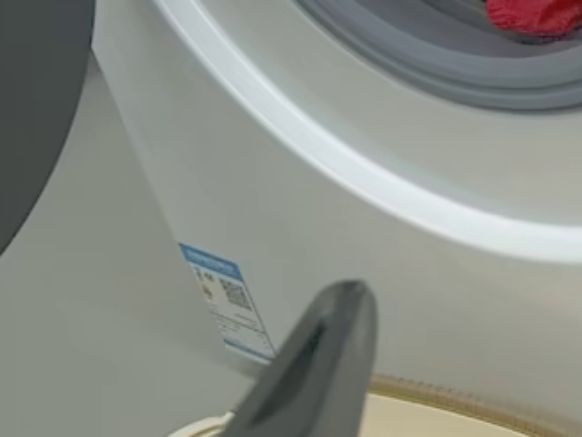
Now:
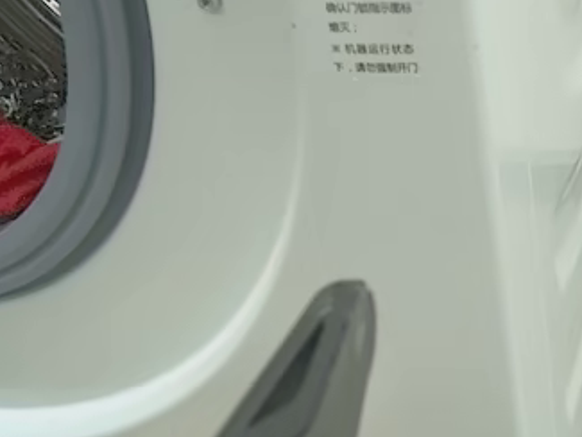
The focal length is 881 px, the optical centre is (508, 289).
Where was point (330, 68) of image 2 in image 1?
out of view
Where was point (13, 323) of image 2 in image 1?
[561, 138]
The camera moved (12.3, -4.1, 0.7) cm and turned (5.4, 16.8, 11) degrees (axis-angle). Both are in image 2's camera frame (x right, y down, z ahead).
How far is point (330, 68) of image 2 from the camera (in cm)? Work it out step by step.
In image 1: out of view, so can't triangulate
Depth by eye ≈ 28.8 cm
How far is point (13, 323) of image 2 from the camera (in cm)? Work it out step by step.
In image 1: (561, 138)
Lens distortion: small
Corrected for the turn = (561, 138) rotated by (-5.4, -16.8, -11) degrees = (278, 237)
Disparity in x = 278 − 13 = 265 px
Pixels from centre = 278 − 508 = -230 px
Depth = (focal length × move right − pixels from centre × move ahead) ÷ disparity = (881 × 12.3 − (-230) × 0.7) ÷ 265 = (10836.3 − (-161)) ÷ 265 = 10997.3 ÷ 265 = 41.5 cm
